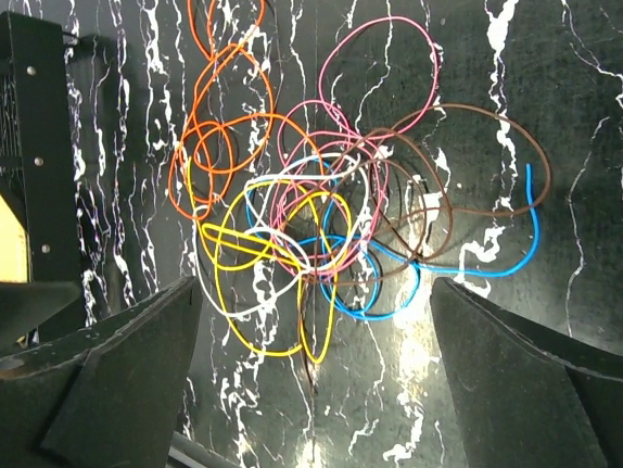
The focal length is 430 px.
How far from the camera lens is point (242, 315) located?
37.9 centimetres

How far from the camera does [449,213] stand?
26.0 centimetres

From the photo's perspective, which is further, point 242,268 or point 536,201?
point 242,268

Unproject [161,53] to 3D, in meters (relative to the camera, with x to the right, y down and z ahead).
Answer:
(-0.144, -0.173, 0.407)

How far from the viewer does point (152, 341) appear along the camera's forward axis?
10.6cm

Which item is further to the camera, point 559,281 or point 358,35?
point 358,35

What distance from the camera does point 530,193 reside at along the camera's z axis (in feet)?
0.763

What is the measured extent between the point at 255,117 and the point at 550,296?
0.811ft

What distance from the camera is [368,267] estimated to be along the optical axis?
0.981ft

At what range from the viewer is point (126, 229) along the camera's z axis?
0.473m

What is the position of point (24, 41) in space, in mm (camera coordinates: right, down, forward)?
(-300, -201, 443)

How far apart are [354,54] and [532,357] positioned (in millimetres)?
255

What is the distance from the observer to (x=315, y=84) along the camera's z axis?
1.011 ft

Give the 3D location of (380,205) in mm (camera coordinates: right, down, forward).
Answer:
(47, -19, 287)

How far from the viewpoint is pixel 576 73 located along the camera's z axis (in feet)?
0.702

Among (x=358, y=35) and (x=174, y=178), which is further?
(x=174, y=178)

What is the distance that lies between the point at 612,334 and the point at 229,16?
13.80 inches

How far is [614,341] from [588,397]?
198mm

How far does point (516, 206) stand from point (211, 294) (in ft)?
0.903

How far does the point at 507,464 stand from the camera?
0.089 metres

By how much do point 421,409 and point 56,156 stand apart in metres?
0.450

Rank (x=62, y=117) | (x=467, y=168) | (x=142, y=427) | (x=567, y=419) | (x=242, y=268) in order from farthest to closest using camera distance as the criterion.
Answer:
(x=62, y=117) → (x=242, y=268) → (x=467, y=168) → (x=142, y=427) → (x=567, y=419)

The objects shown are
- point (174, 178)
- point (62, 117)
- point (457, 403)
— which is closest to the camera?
point (457, 403)
